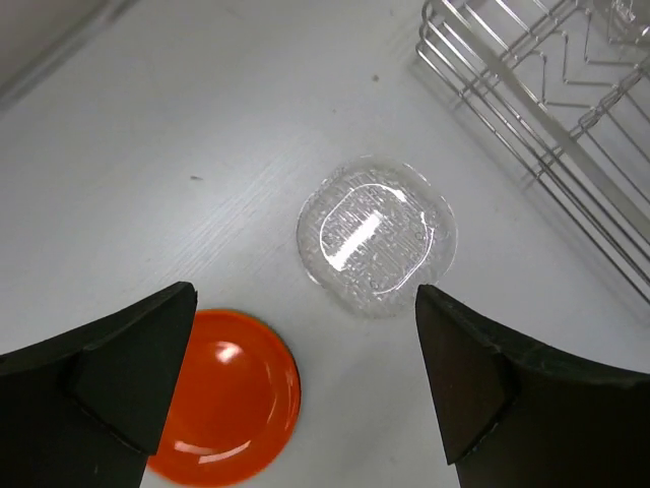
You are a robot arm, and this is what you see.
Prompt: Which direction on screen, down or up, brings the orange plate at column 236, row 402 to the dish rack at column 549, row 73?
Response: Up

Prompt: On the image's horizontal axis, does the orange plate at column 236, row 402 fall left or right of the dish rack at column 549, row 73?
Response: Left

